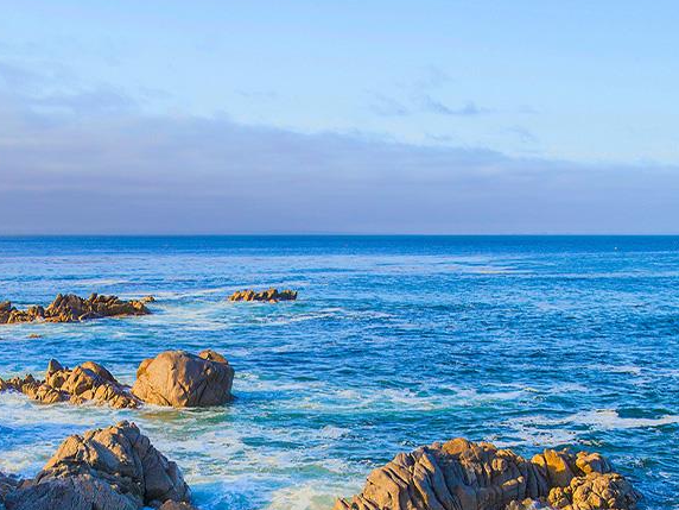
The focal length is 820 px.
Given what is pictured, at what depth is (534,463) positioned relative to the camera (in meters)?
24.6

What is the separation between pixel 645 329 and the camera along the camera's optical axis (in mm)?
63207

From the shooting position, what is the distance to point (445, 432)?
31218mm

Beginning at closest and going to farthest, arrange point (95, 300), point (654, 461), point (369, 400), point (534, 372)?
point (654, 461), point (369, 400), point (534, 372), point (95, 300)

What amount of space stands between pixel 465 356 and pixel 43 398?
25.5 m

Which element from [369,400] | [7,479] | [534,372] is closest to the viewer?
[7,479]

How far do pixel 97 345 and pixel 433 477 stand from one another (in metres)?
35.0

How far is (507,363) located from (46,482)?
3255 cm

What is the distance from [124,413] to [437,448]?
15.1 meters

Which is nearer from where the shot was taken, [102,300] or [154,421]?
[154,421]

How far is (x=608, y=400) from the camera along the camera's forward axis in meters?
37.6

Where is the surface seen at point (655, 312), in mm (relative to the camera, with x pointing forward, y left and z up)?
(75929, -26910, -5422)

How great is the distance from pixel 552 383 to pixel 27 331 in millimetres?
37073

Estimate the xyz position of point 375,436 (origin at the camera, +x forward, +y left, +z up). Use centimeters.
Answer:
(3019, -133, -674)

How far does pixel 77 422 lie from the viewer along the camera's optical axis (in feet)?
102

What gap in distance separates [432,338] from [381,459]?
31.1m

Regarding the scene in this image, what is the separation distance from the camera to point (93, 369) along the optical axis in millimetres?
36946

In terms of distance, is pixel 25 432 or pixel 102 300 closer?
pixel 25 432

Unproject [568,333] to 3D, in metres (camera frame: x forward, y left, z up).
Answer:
(60.95, -15.89, -5.86)

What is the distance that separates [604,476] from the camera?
936 inches

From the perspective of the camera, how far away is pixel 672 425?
109ft

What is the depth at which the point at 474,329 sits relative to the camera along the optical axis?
205 ft

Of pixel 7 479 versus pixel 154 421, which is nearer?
pixel 7 479
